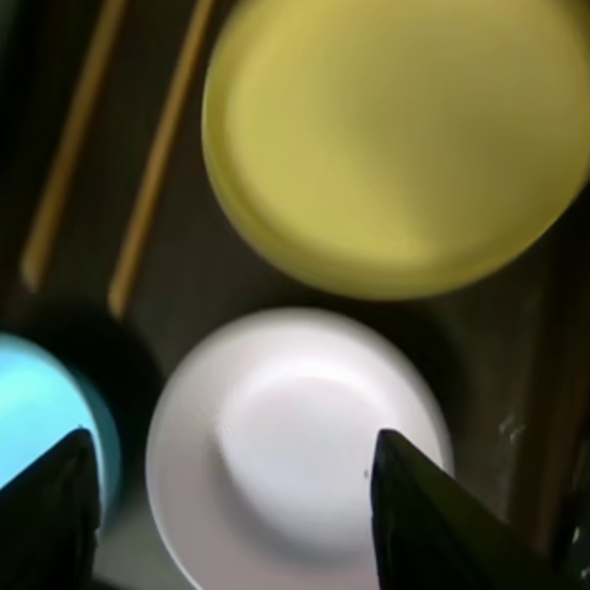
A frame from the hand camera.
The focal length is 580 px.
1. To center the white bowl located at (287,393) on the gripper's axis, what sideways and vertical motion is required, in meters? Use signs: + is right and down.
(0.027, 0.097)
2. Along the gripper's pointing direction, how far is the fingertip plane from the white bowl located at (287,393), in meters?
0.153
